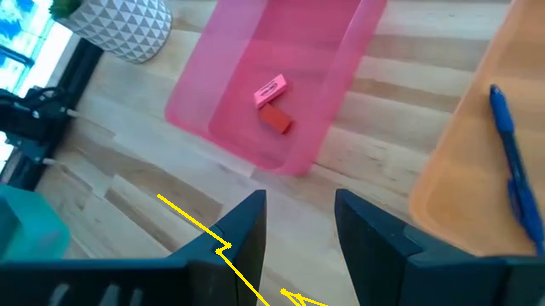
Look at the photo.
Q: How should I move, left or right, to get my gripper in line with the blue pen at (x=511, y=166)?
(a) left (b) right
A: b
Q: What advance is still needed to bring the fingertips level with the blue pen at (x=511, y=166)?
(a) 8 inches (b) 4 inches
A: b
